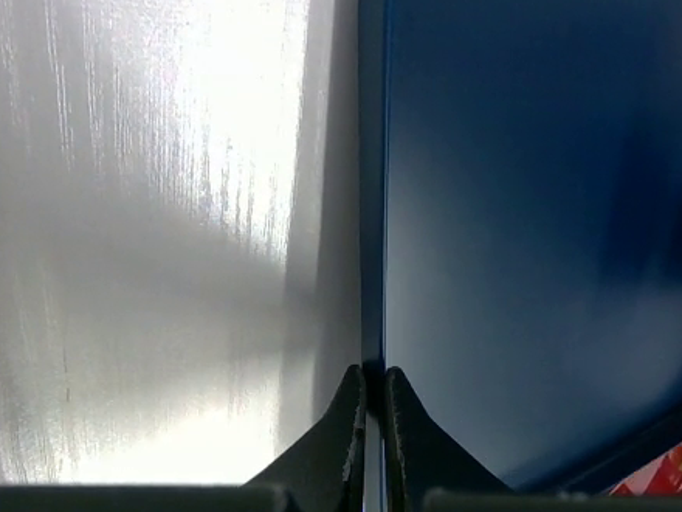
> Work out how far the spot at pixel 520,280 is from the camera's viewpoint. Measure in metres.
0.178
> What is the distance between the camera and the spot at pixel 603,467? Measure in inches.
9.9
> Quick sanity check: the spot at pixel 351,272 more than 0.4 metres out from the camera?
No
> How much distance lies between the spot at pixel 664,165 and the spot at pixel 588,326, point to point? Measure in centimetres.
6.0
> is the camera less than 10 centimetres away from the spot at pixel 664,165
No
